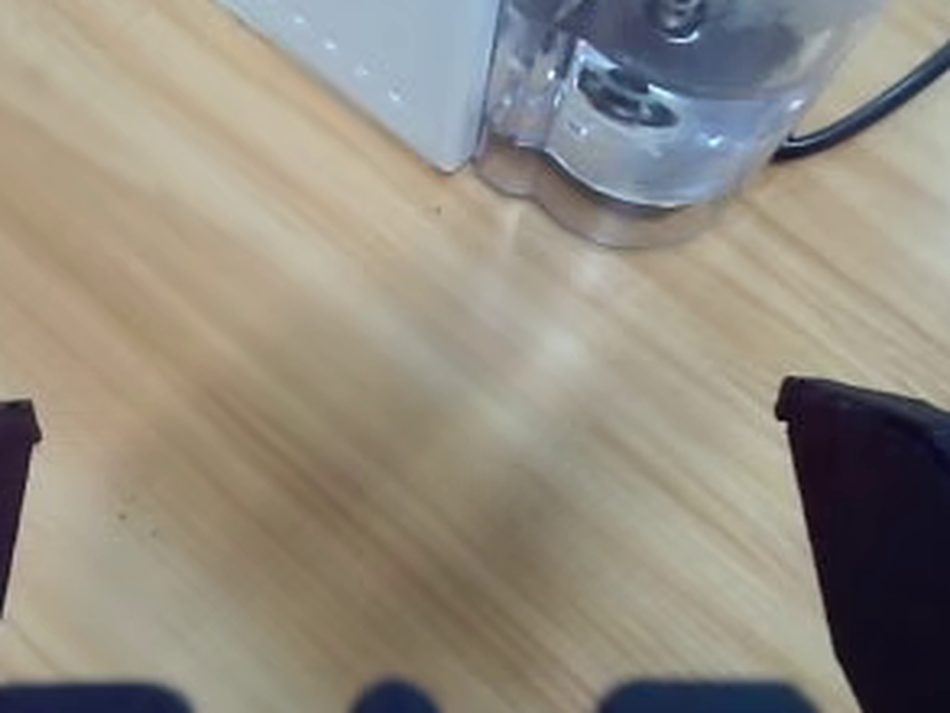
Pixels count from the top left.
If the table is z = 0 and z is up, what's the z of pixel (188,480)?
0 millimeters.
